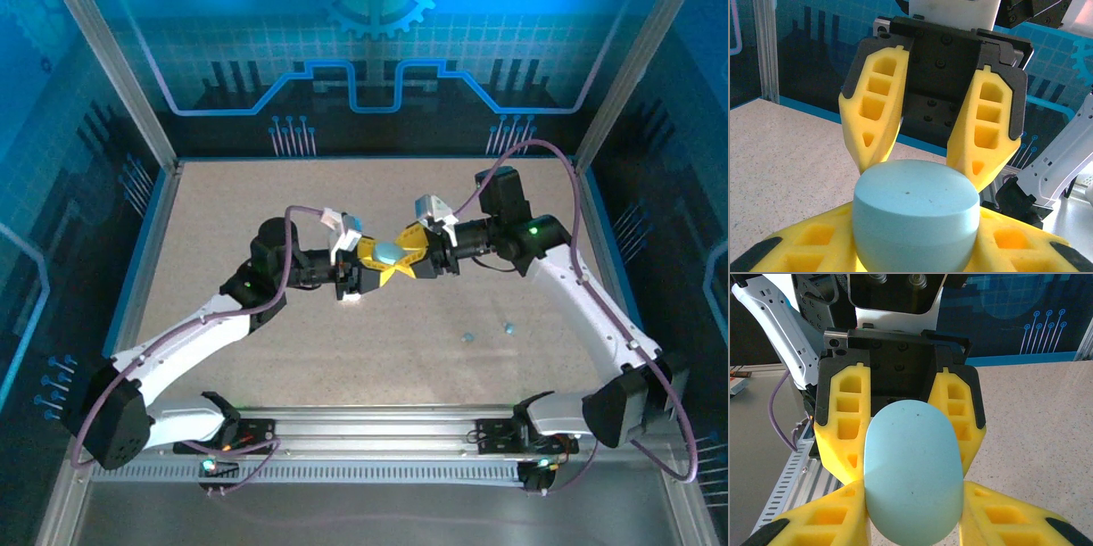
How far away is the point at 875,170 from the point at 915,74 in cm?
8.2

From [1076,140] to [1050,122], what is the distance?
35.9 centimetres

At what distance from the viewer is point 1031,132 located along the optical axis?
674 millimetres

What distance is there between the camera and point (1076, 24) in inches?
8.29

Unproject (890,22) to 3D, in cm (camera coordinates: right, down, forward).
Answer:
(-1.2, -6.4, 12.4)

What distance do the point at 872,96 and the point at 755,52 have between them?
2.506ft

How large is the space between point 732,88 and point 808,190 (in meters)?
0.43

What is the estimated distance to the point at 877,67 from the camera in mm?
108

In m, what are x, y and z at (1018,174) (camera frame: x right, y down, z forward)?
(0.198, 0.071, 0.405)

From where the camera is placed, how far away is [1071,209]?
621 millimetres

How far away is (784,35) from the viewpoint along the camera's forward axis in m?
0.67

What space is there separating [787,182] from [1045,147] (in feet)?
2.37

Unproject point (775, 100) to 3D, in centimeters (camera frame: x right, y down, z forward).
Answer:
(-47.2, -12.2, 76.1)

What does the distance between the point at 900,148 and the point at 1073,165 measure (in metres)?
0.44

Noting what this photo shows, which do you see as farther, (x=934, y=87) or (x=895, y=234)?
(x=934, y=87)

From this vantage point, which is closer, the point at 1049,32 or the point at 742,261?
the point at 742,261

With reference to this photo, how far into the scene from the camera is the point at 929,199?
2.47 inches

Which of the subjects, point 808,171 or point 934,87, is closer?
point 934,87

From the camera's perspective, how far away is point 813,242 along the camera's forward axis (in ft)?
0.22

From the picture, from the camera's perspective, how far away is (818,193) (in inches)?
17.96

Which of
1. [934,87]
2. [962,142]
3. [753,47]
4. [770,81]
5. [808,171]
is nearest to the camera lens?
[962,142]

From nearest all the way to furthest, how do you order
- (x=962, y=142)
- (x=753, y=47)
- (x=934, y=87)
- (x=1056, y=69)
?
(x=962, y=142) < (x=934, y=87) < (x=1056, y=69) < (x=753, y=47)

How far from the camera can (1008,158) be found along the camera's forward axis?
9.3 centimetres
